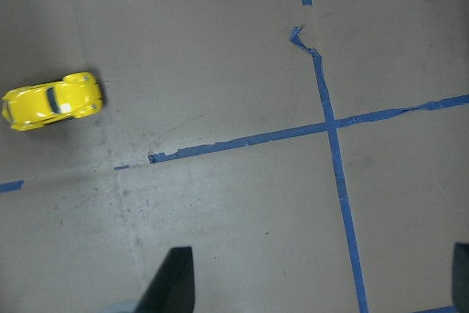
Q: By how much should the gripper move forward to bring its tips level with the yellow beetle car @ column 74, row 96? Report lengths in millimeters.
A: ~292 millimeters.
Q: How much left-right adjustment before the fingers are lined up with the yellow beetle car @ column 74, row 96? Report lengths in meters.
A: Left: 0.240 meters.
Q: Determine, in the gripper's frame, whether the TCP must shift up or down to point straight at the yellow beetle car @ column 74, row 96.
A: Up.
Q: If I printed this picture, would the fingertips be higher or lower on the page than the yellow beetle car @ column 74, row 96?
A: Lower.
